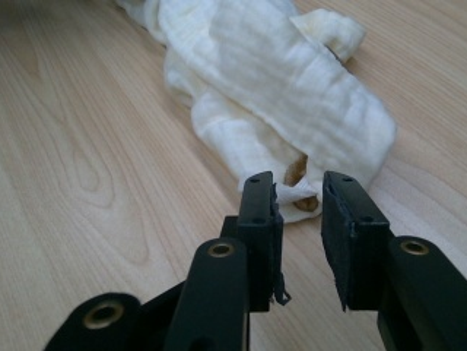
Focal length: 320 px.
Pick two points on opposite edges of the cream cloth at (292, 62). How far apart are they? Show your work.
Physical size ≈ 10.1 cm
Edges: (193, 122), (357, 25)
Size in the image = sqrt((357 - 193)^2 + (122 - 25)^2) = 191 px
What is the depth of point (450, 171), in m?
0.151
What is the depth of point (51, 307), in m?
0.135
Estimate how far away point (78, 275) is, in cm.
14.1
